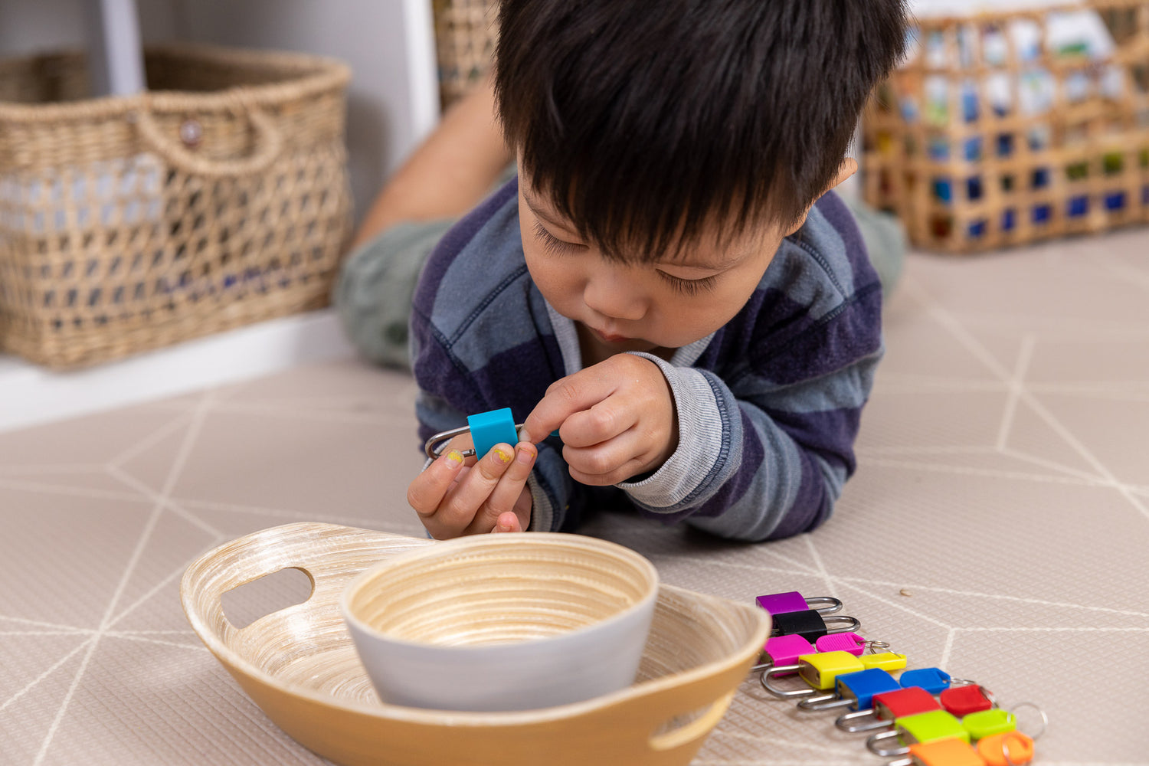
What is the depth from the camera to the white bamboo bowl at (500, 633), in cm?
51.9
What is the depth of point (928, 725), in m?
0.516
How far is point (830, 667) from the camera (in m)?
0.570
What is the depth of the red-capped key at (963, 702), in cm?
53.7
